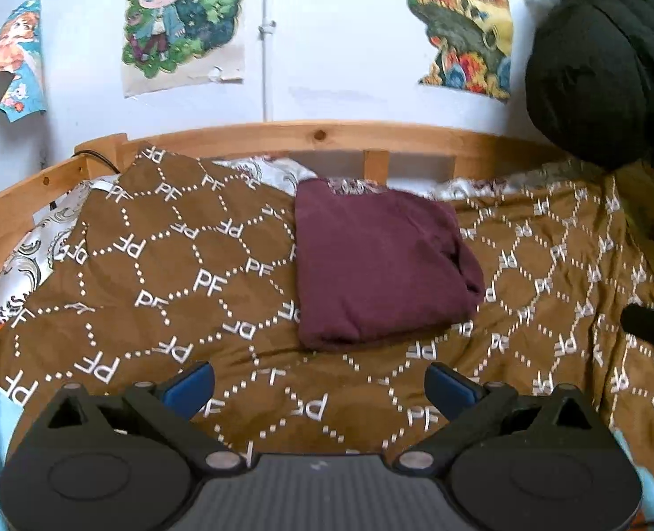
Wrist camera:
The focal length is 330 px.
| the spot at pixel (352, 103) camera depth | 0.593 meters |
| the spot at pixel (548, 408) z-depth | 0.068 meters |
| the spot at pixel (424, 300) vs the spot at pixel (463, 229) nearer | The spot at pixel (424, 300) |
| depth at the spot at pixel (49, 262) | 0.273 meters |
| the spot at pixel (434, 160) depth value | 0.615 meters |
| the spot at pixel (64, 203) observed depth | 0.370 meters |
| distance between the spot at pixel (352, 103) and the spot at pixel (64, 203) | 0.542 meters |
